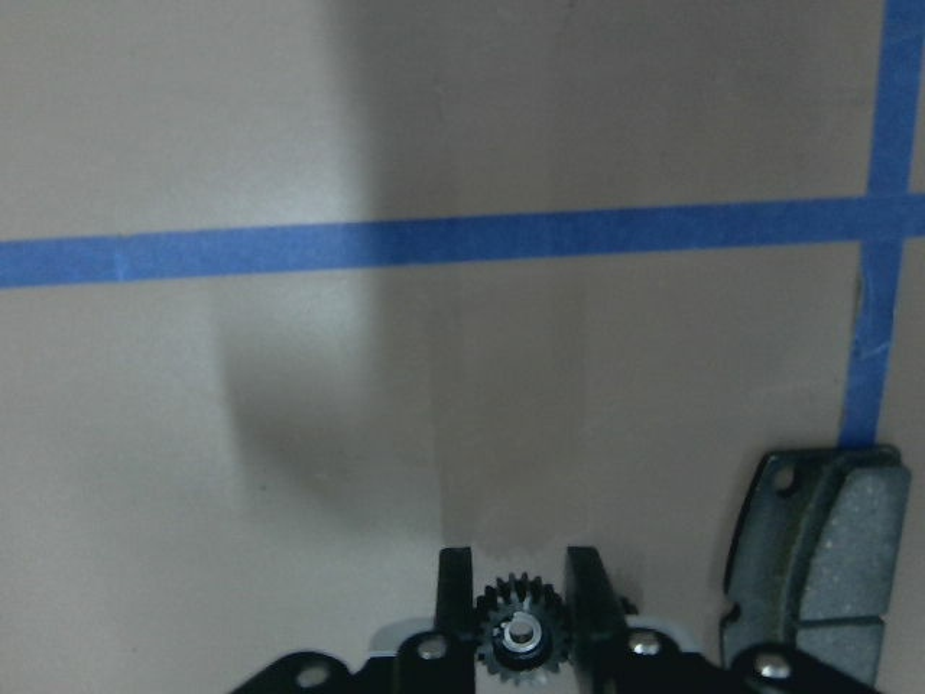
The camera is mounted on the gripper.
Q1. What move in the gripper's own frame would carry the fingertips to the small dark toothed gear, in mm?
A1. right 1, down 5, back 13

